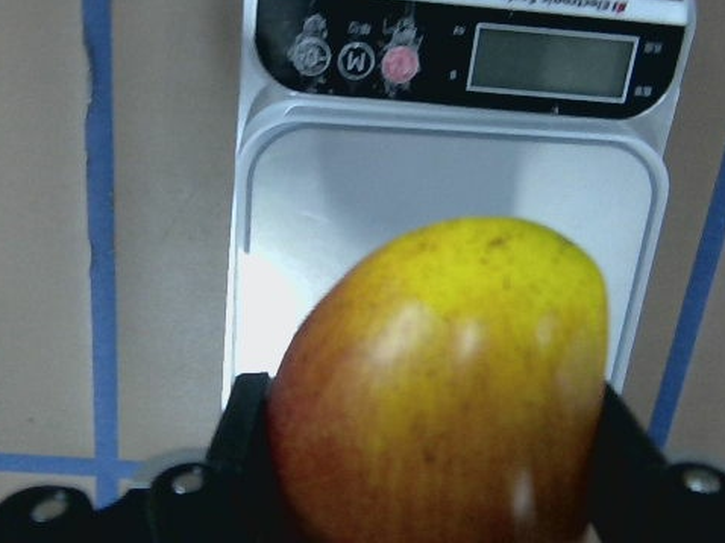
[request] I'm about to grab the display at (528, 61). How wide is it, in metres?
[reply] 0.021 m
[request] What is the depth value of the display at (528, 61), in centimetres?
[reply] 22.9 cm
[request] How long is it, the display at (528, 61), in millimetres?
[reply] 53 mm
